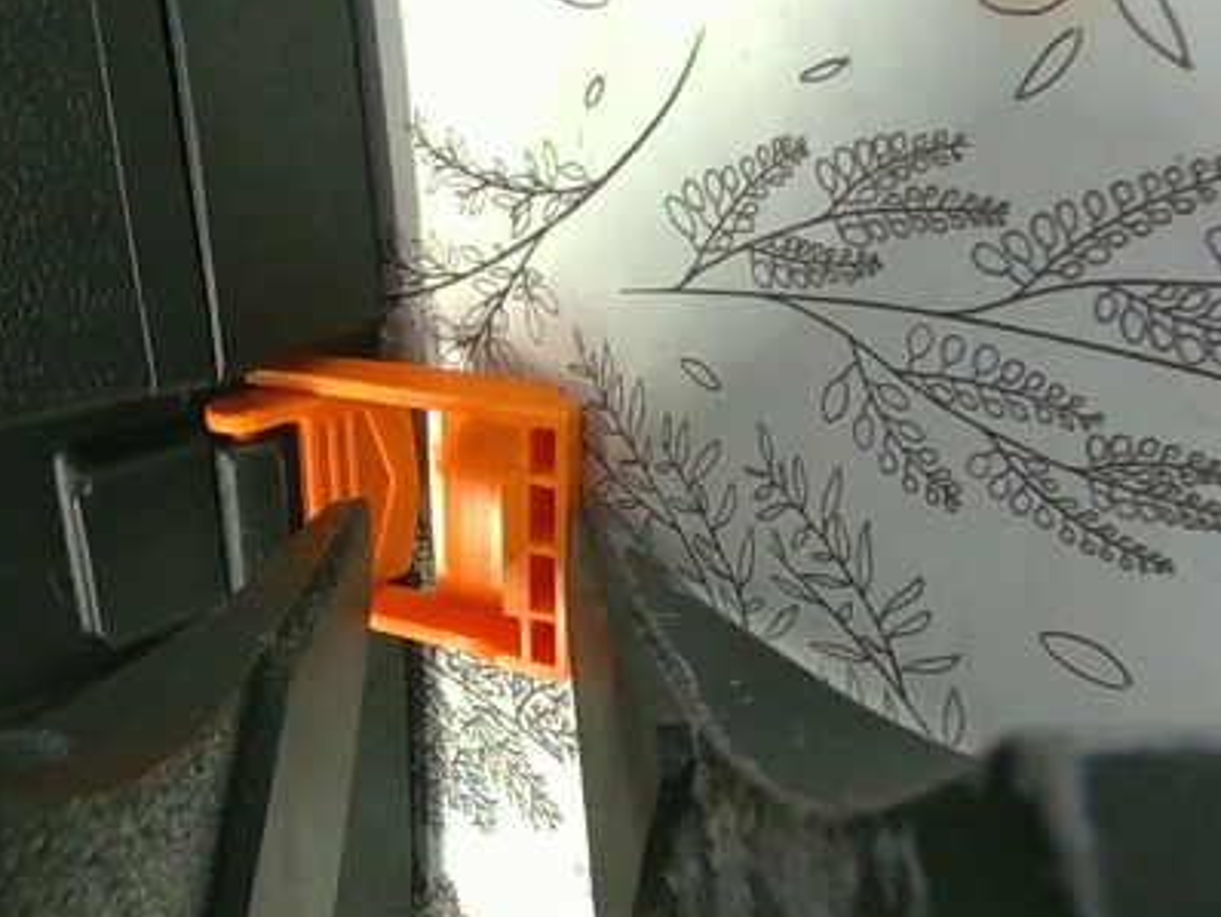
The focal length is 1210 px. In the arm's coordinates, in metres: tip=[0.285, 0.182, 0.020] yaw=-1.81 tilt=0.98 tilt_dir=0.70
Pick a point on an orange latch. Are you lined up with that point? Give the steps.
Orange latch: at (504, 440)
Where the gripper would land if lowered straight down: (491, 515)
Error right in the image ≈ -0.001 m
Error up in the image ≈ 0.009 m
Image right, in the arm's axes = (cos(yaw), sin(yaw)) = (cos(-1.81), sin(-1.81)) = (-0.237, -0.972)
Image up, in the arm's axes = (-sin(yaw), cos(yaw)) = (0.972, -0.237)
Move = error right × image right + error up × image up = -0.001 × (-0.237, -0.972) + 0.009 × (0.972, -0.237) = (0.009, -0.001) m
Goal = tip + move = (0.285, 0.182) + (0.009, -0.001) = (0.294, 0.181) m
Distance to move = √(0.009² + (-0.001)²) = 0.009 m
Lined up (within 0.02 m)? 0.009 < 0.02, so yes
